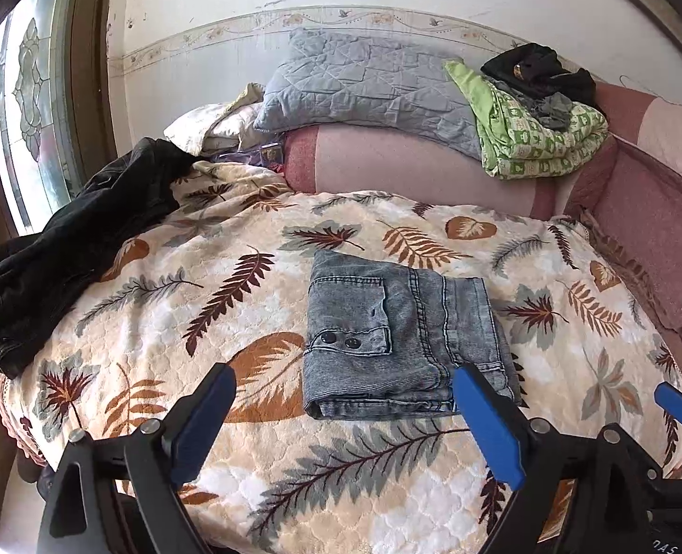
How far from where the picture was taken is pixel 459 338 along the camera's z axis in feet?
0.958

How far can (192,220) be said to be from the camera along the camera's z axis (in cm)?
52.3

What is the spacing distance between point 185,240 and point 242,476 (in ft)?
1.432

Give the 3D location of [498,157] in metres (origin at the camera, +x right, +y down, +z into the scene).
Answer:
(0.378, -0.293, 0.584)

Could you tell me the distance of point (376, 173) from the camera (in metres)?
0.701

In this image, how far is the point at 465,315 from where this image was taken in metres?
0.325

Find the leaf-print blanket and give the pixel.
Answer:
(155, 301)

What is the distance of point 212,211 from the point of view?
55.6 centimetres

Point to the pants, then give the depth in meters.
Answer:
(400,340), 0.272 meters

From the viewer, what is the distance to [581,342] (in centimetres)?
32.3

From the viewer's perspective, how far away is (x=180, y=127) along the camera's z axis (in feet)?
2.231

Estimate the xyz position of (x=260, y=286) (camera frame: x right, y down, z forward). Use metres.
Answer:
(-0.117, 0.013, 0.407)

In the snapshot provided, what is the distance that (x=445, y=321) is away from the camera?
311 millimetres

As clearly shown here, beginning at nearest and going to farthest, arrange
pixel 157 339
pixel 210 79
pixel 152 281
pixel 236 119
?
pixel 157 339 < pixel 152 281 < pixel 236 119 < pixel 210 79

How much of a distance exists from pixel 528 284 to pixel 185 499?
1.855ft

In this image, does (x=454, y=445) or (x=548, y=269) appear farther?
(x=548, y=269)

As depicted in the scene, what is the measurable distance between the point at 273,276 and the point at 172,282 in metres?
0.159

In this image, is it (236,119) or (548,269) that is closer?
(548,269)

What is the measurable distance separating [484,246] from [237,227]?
19.24 inches
